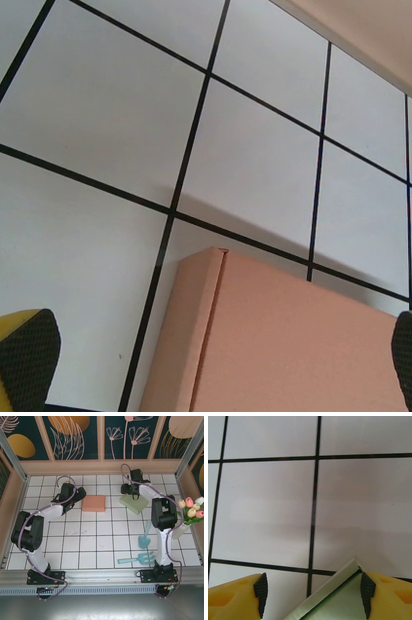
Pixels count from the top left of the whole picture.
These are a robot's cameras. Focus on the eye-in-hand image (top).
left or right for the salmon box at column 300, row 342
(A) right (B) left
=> A
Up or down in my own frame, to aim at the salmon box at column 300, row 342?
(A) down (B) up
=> A
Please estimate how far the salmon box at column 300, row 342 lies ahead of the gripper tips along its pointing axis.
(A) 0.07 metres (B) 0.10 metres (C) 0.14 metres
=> A
